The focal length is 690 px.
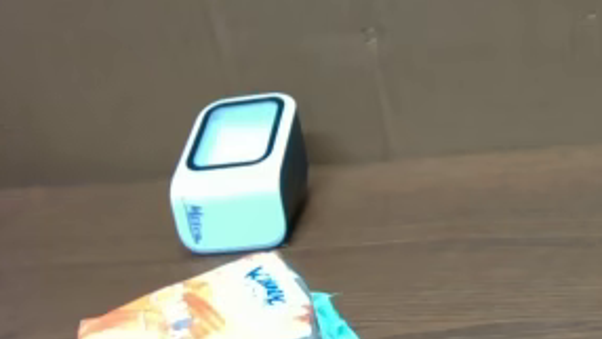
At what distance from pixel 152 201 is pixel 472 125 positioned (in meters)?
0.313

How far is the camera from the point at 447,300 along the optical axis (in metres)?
0.420

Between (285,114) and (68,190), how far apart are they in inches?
12.22

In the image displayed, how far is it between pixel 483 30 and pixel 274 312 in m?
0.408

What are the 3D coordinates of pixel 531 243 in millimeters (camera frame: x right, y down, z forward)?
(160, 51, 454)

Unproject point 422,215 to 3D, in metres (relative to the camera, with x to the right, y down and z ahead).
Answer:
(0.096, 0.036, 0.528)

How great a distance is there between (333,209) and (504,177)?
0.144 m

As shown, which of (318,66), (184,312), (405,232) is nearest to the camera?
(184,312)

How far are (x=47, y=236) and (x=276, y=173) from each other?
0.863ft

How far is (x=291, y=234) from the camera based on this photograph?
1.816ft

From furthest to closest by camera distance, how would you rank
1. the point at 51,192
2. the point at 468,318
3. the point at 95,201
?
the point at 51,192 > the point at 95,201 > the point at 468,318

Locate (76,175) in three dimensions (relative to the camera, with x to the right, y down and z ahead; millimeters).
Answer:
(-236, 8, 791)

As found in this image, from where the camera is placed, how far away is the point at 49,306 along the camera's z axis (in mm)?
544

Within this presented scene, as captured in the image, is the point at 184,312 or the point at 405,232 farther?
the point at 405,232

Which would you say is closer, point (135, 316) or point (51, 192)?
point (135, 316)

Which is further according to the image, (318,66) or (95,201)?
(95,201)

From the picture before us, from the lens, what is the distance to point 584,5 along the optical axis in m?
0.522

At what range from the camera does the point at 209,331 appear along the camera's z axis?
0.729 ft

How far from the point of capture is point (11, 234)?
69.4cm

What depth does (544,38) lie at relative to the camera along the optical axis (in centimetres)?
54.5

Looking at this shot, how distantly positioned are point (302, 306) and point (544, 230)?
29.5 cm

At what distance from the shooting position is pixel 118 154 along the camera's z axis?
757 millimetres

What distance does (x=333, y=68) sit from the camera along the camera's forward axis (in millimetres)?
626
